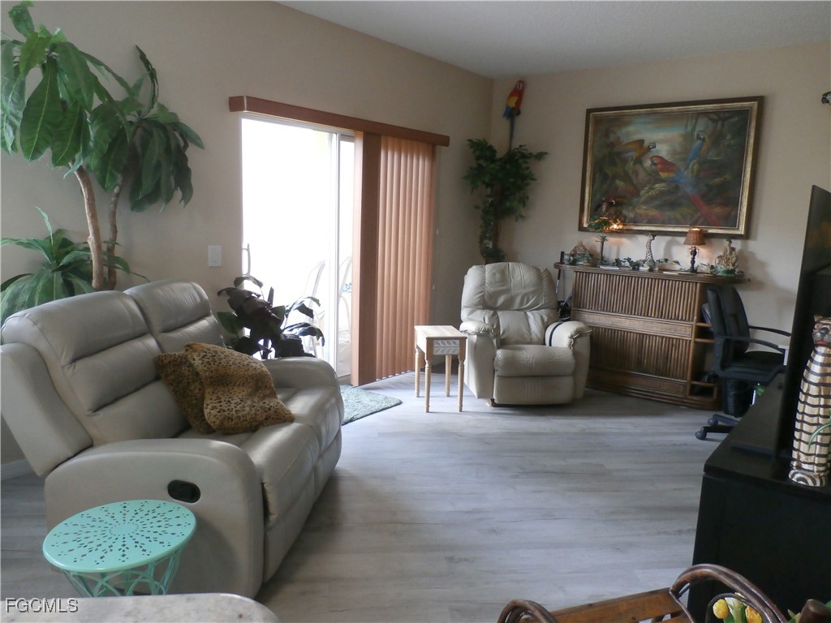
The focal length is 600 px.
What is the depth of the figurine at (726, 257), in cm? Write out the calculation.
Edges: (727, 238), (727, 276)
Real size ≈ 27.9 cm
Apparent size = 276 - 238 = 38 px
Distance = focal length × real size / apparent size = 600 × 27.9 / 38 = 440.5 cm
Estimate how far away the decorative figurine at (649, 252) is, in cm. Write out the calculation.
Edges: (650, 233), (650, 270)
Real size ≈ 29.6 cm
Apparent size = 270 - 233 = 37 px
Distance = focal length × real size / apparent size = 600 × 29.6 / 37 = 480.0 cm
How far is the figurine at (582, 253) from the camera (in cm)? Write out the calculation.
Edges: (568, 256), (592, 255)
Real size ≈ 20.7 cm
Apparent size = √((592 - 568)² + (256 - 255)²) = 24 px
Distance = focal length × real size / apparent size = 600 × 20.7 / 24 = 517.5 cm
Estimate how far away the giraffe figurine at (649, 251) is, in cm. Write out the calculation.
Edges: (650, 233), (650, 270)
Real size ≈ 29.2 cm
Apparent size = 270 - 233 = 37 px
Distance = focal length × real size / apparent size = 600 × 29.2 / 37 = 473.5 cm
